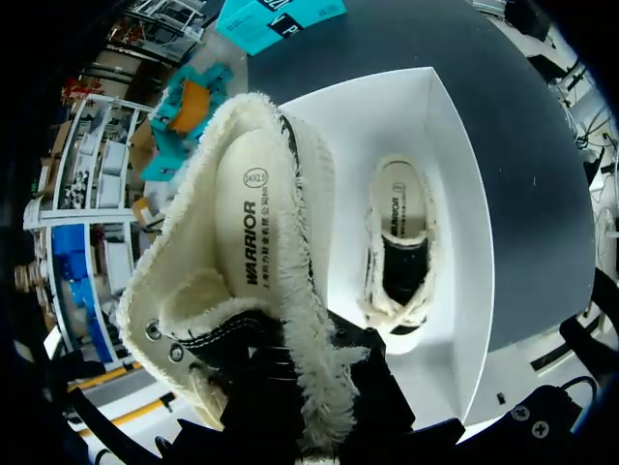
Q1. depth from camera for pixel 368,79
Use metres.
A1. 0.143 m.

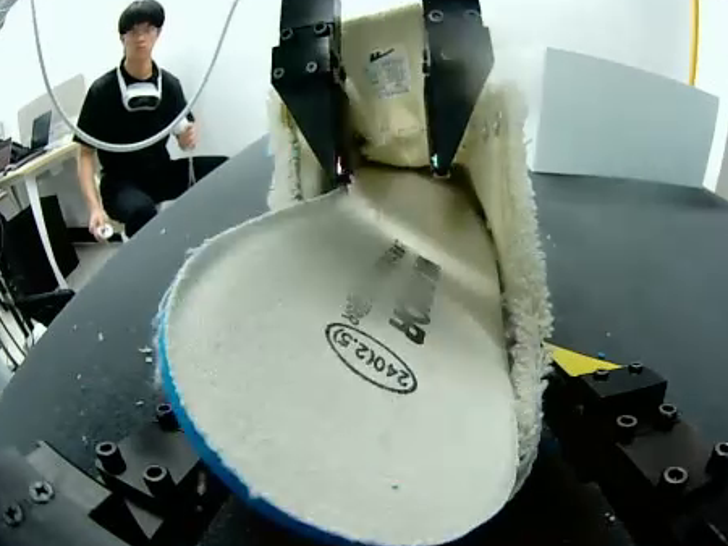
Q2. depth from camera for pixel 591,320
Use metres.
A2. 0.139 m.

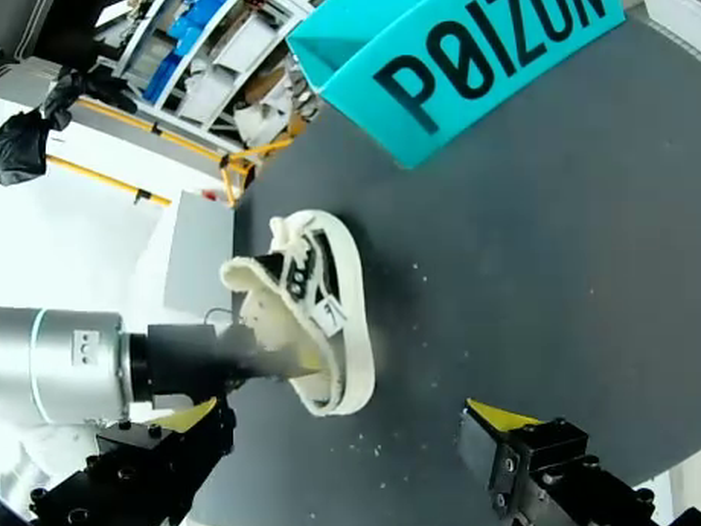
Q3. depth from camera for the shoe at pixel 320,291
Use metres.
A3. 0.329 m.

